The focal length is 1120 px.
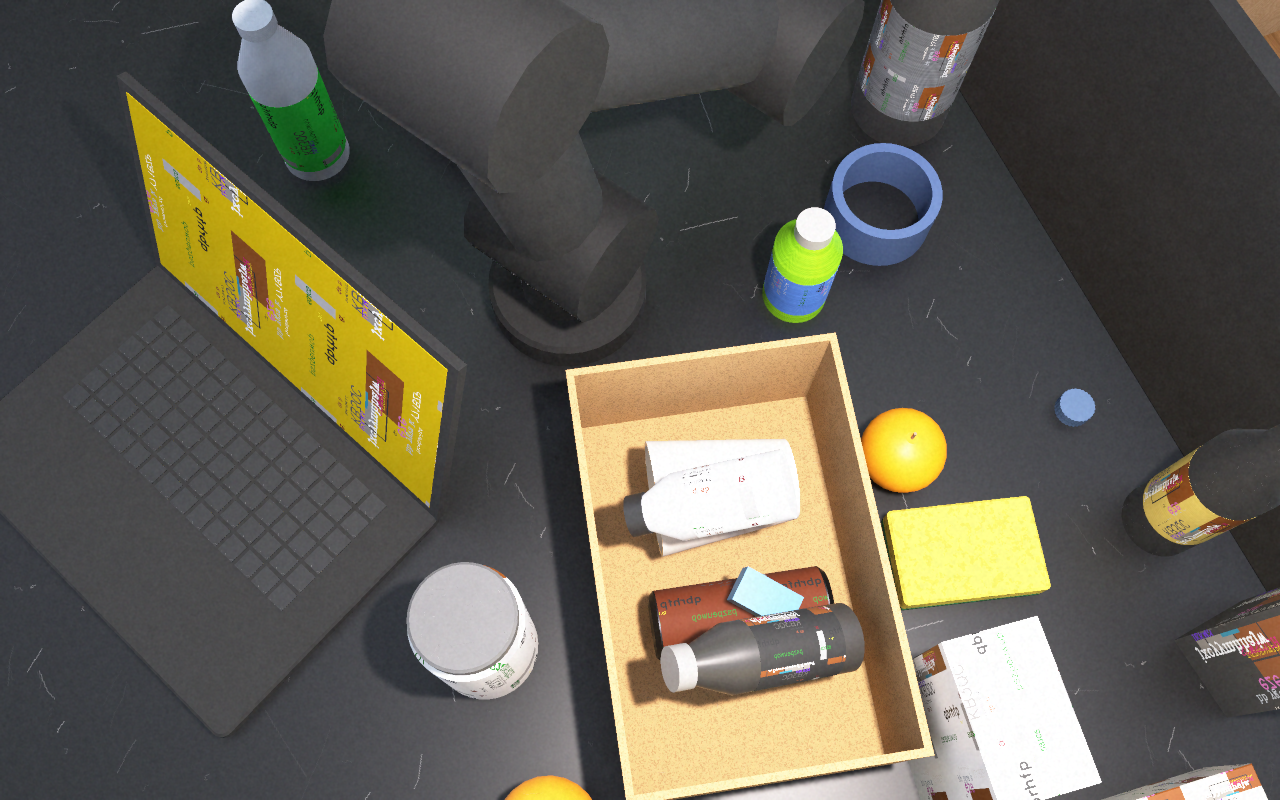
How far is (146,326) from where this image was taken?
0.937 metres

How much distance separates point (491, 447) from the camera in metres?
0.917

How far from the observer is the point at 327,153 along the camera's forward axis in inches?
38.37

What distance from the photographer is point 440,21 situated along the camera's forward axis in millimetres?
542

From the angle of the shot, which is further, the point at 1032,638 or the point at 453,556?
the point at 453,556

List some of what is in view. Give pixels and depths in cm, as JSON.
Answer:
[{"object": "cap", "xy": [1074, 407], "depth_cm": 92.1}, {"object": "block", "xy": [762, 594], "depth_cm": 80.0}]

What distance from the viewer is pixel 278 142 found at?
954 mm

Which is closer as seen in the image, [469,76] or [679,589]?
[469,76]

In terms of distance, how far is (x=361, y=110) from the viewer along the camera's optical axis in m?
1.029

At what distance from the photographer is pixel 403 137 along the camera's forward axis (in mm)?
1019

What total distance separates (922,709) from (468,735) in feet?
1.094

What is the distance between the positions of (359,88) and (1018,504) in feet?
1.919

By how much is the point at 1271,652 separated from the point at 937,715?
0.776 ft

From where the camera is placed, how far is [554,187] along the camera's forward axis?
69.3 centimetres

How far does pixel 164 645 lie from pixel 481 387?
1.024ft

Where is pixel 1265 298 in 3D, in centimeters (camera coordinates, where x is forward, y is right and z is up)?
(94.5, 52.7, 8.5)

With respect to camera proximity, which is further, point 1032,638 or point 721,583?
point 721,583

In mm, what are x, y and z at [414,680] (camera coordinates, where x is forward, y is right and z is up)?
(852, -171, -213)
